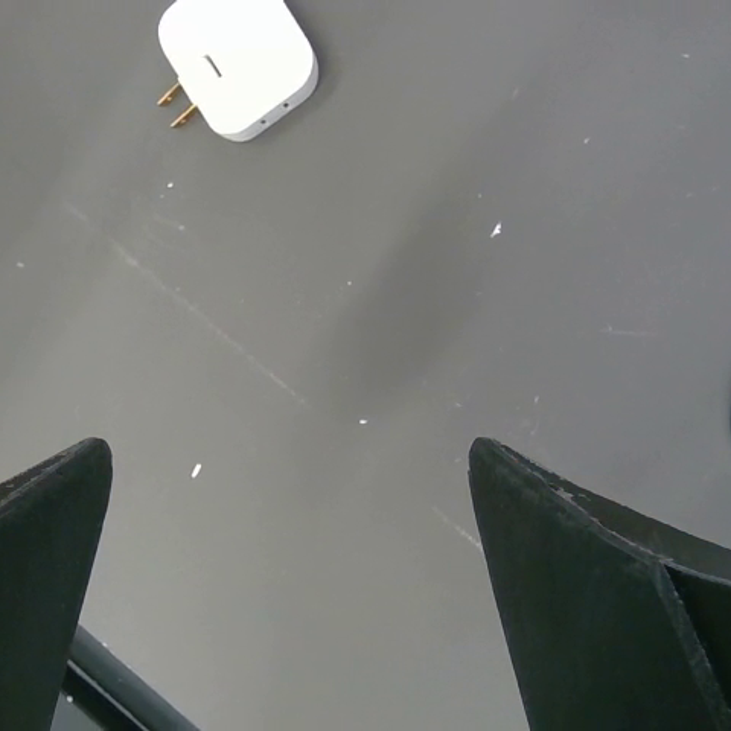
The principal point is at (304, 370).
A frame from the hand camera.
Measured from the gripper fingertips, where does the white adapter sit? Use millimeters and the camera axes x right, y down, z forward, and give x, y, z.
(-24, -159, 113)
